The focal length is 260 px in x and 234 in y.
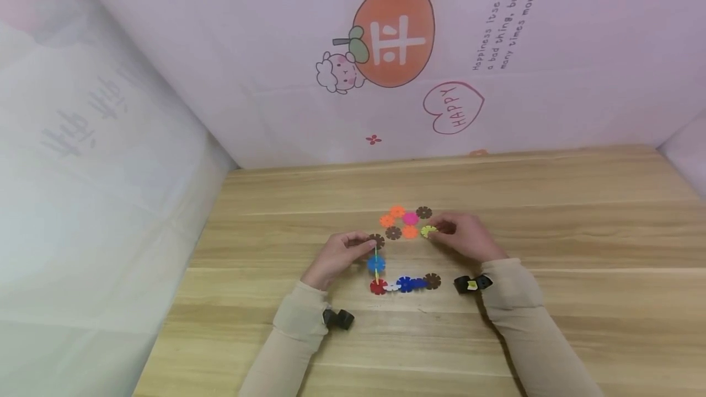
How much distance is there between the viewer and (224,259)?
0.556 meters

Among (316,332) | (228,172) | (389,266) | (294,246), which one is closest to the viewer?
(316,332)

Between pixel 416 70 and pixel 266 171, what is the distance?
45.6 centimetres

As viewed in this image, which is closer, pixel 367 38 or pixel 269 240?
pixel 367 38

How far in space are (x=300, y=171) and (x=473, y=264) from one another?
45.5cm

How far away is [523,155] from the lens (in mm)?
592

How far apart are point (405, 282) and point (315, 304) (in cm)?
16.8

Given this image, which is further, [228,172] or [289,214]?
[228,172]

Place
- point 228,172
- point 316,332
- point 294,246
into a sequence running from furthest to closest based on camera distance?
point 228,172
point 294,246
point 316,332

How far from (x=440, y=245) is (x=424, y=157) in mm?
267

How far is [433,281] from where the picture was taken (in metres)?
0.458

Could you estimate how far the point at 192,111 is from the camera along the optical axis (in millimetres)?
558

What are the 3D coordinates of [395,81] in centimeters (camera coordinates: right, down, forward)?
(8.7, -23.0, 46.4)

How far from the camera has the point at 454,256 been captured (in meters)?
0.488

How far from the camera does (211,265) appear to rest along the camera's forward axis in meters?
0.550

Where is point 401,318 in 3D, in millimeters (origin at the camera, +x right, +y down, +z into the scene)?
(93, 227, 442)

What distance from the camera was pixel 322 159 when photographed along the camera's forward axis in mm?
667

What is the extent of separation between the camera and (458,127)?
1.813 feet

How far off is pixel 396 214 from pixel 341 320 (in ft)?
0.843

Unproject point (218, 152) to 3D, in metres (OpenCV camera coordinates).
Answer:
(-0.333, -0.133, 0.682)

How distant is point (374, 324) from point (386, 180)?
1.104 ft

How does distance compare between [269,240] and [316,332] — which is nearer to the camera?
[316,332]

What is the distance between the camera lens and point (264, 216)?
2.005 feet
